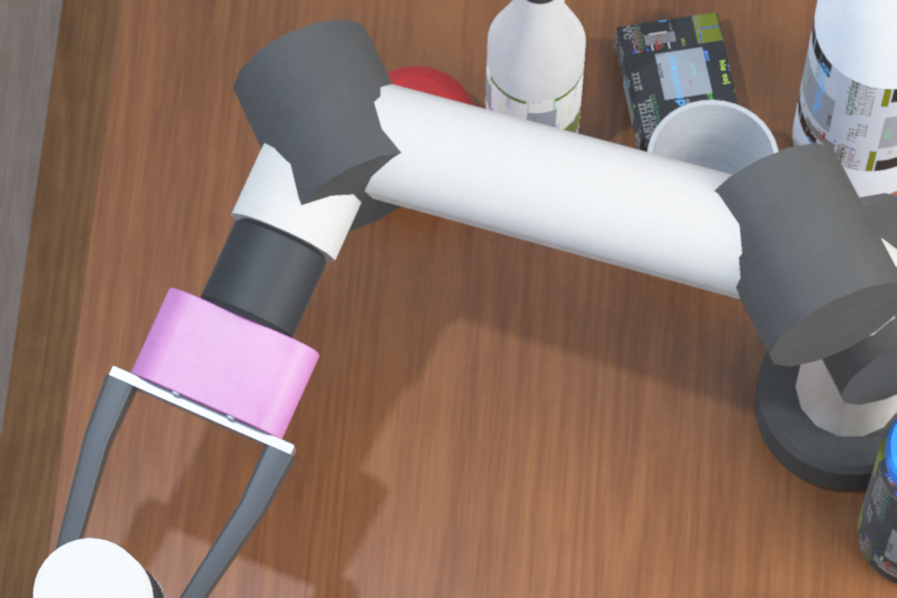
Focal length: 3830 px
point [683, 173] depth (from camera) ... 2.13 m.
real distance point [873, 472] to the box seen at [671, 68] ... 0.33 m.
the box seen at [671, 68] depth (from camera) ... 2.46 m.
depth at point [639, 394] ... 2.40 m.
